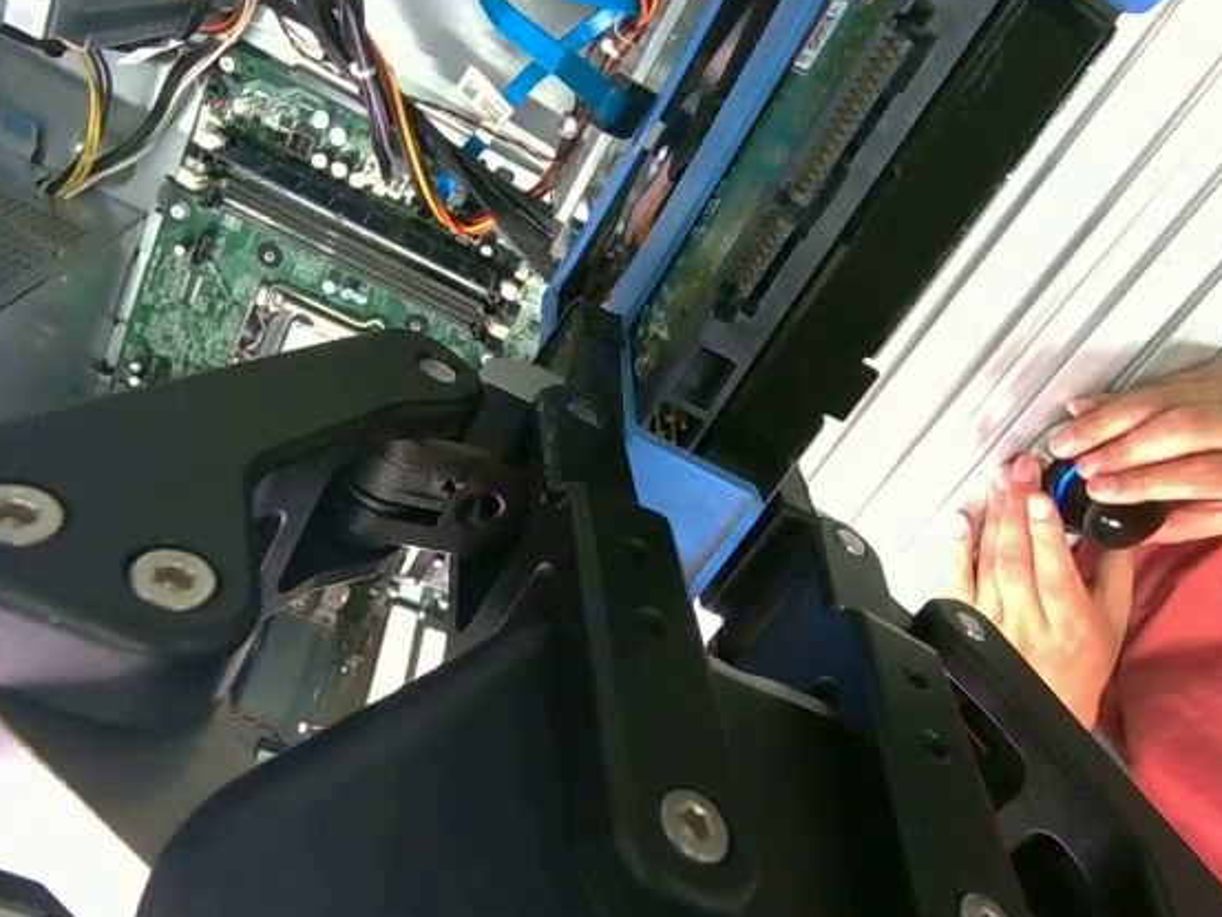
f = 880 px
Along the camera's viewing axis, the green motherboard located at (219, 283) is 423 millimetres out.
